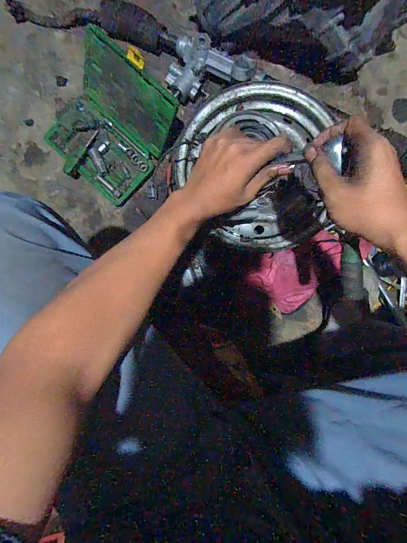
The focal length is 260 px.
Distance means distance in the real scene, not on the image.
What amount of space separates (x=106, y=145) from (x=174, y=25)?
334 mm

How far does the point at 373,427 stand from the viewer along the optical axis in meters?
0.313

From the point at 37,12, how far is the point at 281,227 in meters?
0.889

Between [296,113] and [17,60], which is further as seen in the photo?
[17,60]

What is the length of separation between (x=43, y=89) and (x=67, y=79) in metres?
0.073

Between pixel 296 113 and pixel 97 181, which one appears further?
pixel 97 181

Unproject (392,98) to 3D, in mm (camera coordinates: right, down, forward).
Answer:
(494, -452, 681)

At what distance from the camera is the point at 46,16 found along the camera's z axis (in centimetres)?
72.0

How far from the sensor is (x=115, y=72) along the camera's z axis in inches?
25.13

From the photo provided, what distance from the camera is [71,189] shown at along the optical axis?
703 millimetres

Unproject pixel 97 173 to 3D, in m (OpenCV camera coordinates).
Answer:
(-0.277, -0.256, 0.681)

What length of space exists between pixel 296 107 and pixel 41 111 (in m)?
0.659

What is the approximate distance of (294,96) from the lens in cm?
54.7

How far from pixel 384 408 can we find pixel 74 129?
84.3 centimetres

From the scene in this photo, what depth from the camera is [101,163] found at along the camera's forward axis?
26.60 inches

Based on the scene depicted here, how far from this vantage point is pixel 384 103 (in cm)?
68.8

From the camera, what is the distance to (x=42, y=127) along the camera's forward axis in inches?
27.28

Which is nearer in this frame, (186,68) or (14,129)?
(186,68)

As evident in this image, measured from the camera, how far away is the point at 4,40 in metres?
0.716

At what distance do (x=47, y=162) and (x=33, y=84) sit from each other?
228 mm

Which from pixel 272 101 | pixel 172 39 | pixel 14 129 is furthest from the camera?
pixel 14 129

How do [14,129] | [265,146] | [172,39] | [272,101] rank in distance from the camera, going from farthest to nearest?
1. [14,129]
2. [172,39]
3. [272,101]
4. [265,146]

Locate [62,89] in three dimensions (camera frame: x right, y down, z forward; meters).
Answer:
(-0.386, -0.495, 0.711)
